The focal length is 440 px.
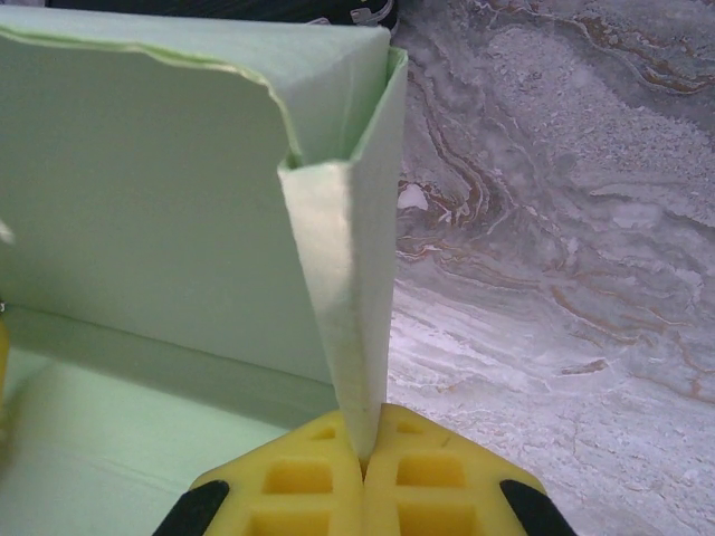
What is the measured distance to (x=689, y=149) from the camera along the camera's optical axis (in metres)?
0.24

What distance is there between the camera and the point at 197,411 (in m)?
0.13

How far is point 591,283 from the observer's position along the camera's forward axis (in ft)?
0.83

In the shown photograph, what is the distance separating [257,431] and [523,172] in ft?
0.74

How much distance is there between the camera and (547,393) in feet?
0.83

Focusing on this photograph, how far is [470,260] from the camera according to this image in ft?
0.92

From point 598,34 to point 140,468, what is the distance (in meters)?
0.33

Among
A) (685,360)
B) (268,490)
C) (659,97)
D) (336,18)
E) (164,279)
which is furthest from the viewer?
(336,18)

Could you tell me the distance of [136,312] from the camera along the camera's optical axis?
0.14m

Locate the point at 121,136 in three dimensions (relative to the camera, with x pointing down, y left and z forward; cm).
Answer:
(-3.2, 5.8, 10.6)

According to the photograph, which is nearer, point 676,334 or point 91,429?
point 91,429

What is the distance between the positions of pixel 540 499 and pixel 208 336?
10.6 centimetres

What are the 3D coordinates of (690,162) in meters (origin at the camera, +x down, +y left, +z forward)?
(-0.060, -0.187, 0.243)

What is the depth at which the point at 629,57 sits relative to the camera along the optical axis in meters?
0.26

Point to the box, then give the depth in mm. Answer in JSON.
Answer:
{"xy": [144, 190], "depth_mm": 113}

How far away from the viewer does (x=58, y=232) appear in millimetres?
131

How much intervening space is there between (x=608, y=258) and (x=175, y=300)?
0.767 ft

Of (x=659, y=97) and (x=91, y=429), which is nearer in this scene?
(x=91, y=429)
